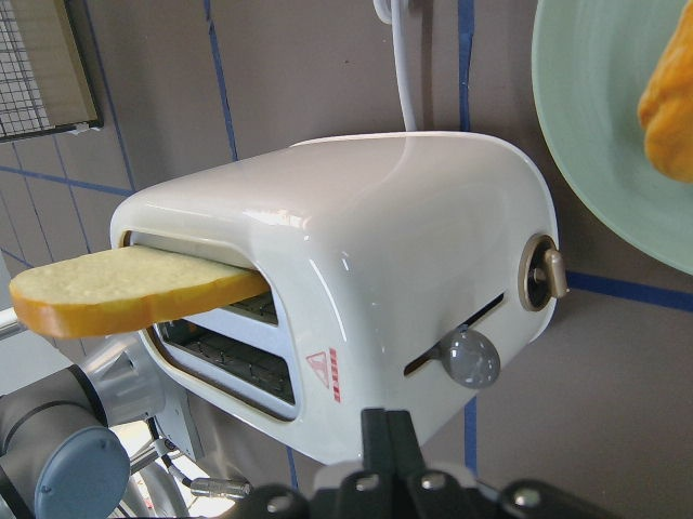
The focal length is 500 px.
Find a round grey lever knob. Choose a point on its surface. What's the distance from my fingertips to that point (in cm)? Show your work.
Where the fingertips would meet: at (386, 444), depth ≈ 16.0 cm
Round grey lever knob: at (470, 359), depth ≈ 18.1 cm
Ahead = object depth − fingertip depth = 18.1 − 16.0 = 2.1 cm
Right of the fingertips ≈ 3.2 cm
Down from the fingertips ≈ -2.3 cm
Total distance = √(ahead² + right² + down²) = √(2.1² + 3.2² + (-2.3)²) = 4.5 cm
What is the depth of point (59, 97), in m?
0.642
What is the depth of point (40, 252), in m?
1.097
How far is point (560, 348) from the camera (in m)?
0.305
